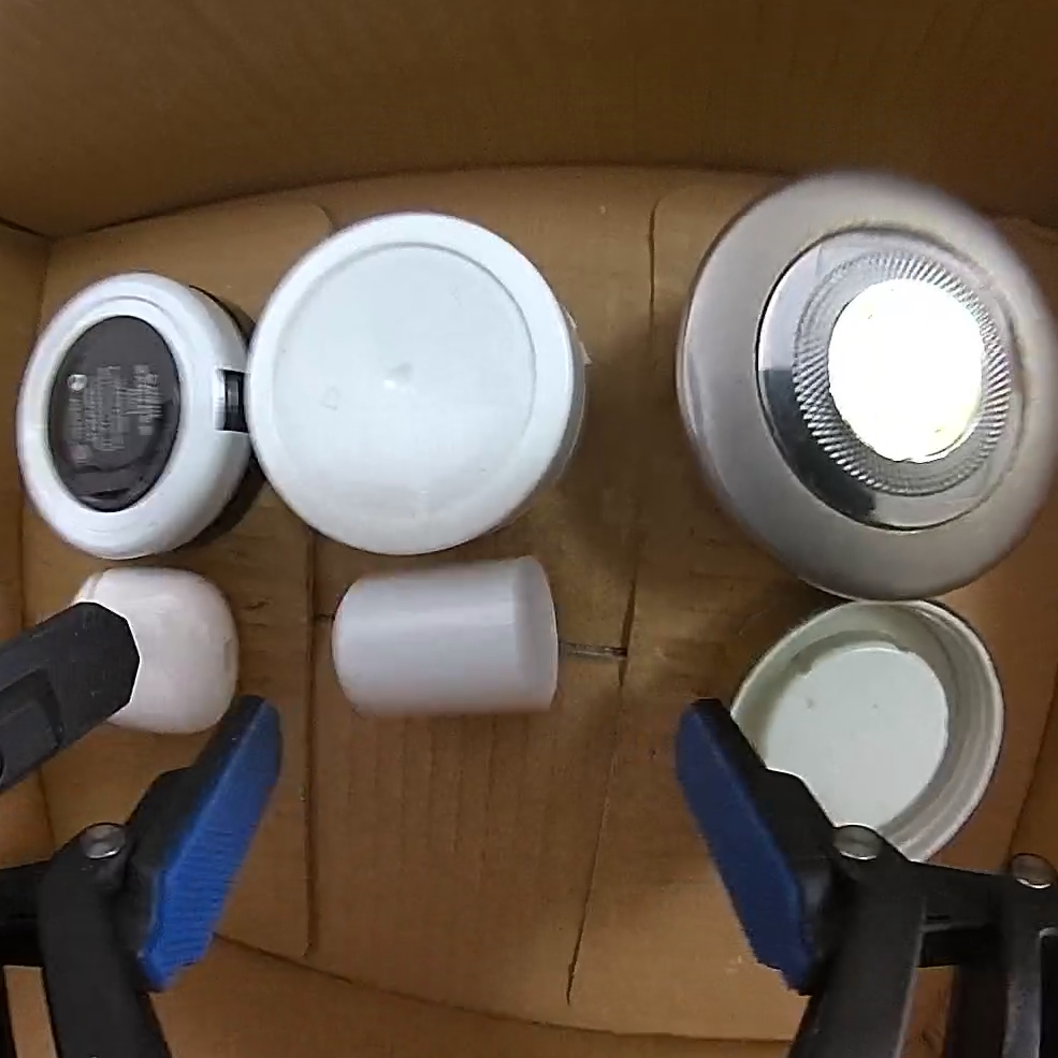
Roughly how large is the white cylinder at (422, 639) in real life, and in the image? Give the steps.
True span ≈ 4.6 cm
Endpoints: (333, 644), (557, 632)
Span in the image = √((557 − 333)² + (644 − 632)²) = 224 px
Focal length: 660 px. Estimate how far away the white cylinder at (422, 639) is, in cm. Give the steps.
Depth = focal length × true span ÷ span in the image = 660 × 4.6 ÷ 224 = 13.6 cm
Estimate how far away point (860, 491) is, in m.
0.080
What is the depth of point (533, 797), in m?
0.150
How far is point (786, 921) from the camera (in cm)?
6.5
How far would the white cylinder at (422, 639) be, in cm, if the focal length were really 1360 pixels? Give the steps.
Depth = focal length × true span ÷ span in the image = 1360 × 4.6 ÷ 224 = 27.9 cm
